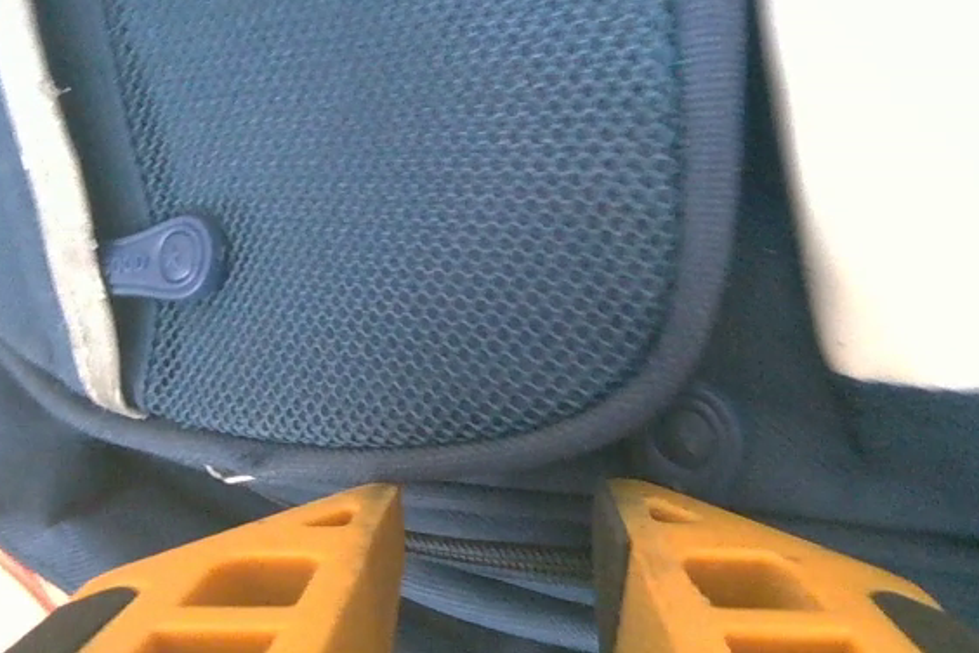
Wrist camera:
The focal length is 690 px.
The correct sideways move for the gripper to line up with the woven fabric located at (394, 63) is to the left.
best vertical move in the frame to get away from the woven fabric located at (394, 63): down
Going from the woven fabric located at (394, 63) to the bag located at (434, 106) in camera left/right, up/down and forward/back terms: 0.5 centimetres to the right, 0.6 centimetres down and 0.1 centimetres back.
